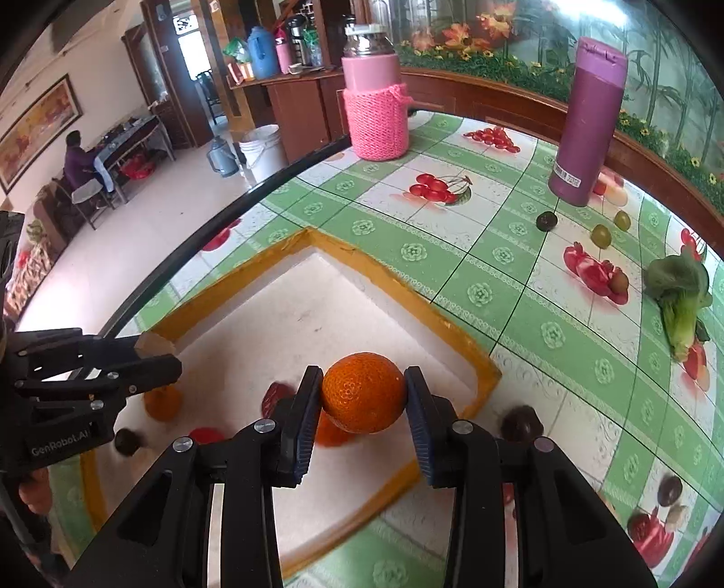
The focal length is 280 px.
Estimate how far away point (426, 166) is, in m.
0.317
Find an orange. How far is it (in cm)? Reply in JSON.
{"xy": [364, 393], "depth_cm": 10.0}
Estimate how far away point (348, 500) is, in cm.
13.3
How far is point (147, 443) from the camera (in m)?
0.157
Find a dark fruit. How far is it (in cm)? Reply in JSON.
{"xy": [521, 423], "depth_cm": 12.9}
